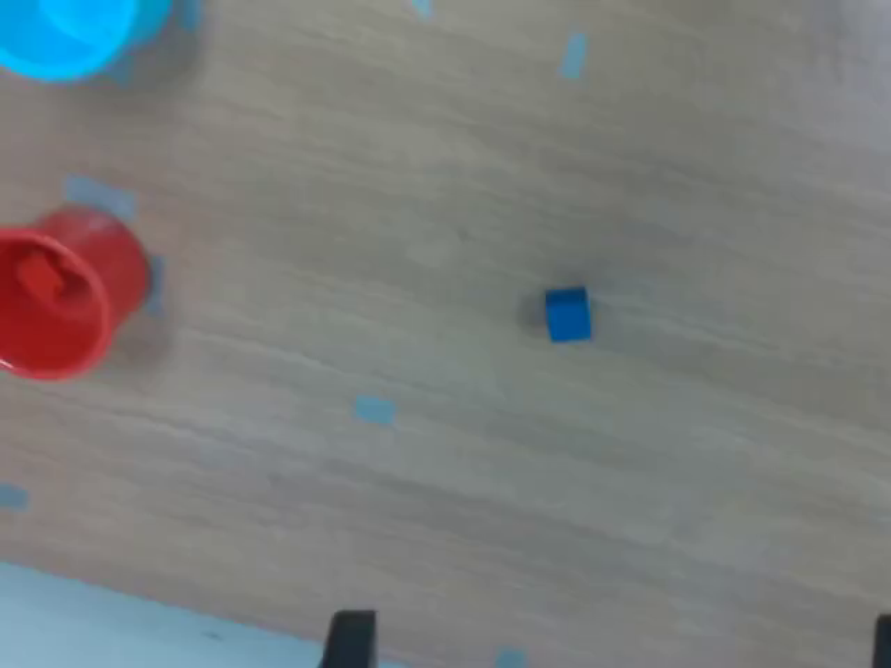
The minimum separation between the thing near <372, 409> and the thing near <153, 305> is 138 millimeters.
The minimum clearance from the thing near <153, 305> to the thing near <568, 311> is 242 millimeters.
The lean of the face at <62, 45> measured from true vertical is 2°.
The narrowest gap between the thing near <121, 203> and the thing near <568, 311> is 260 millimeters.
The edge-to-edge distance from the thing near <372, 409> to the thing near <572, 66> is 234 millimeters.
